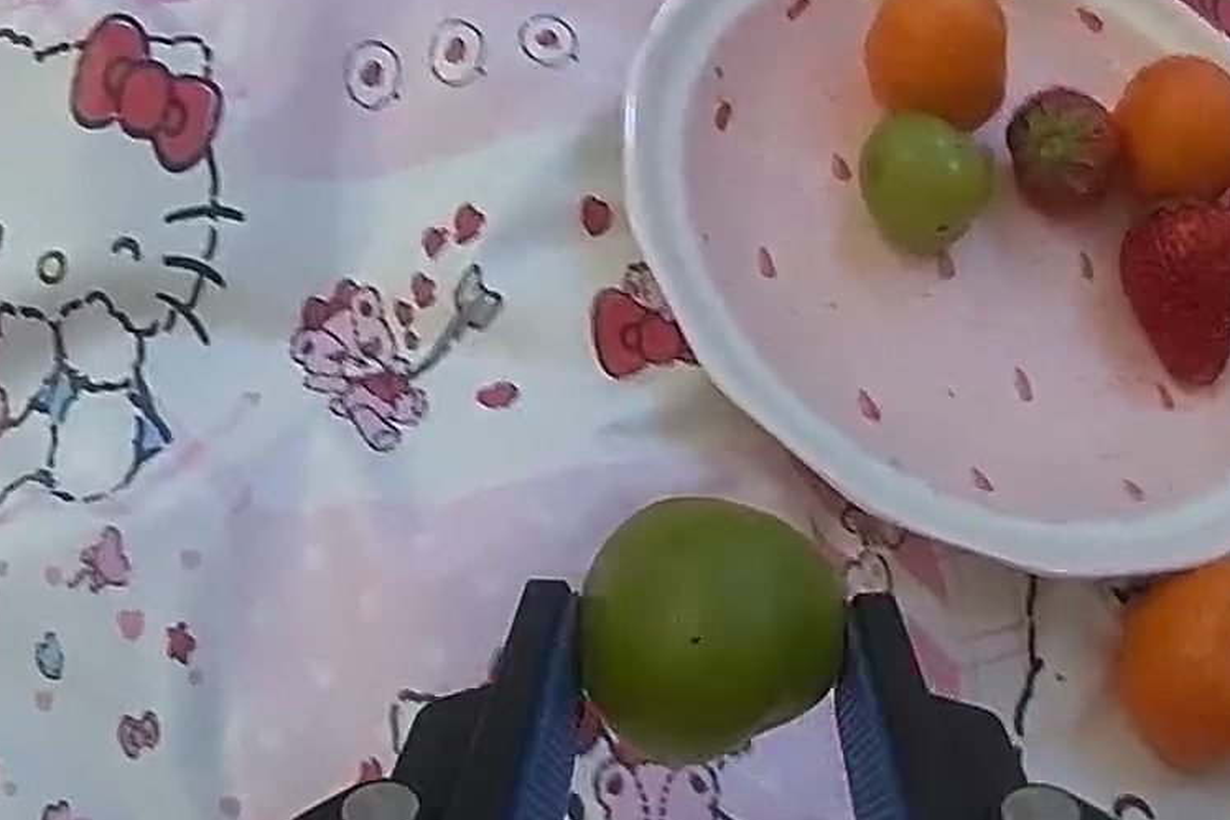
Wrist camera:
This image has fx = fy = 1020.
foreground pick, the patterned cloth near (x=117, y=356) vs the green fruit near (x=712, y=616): the green fruit
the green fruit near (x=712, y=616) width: 2.9 cm
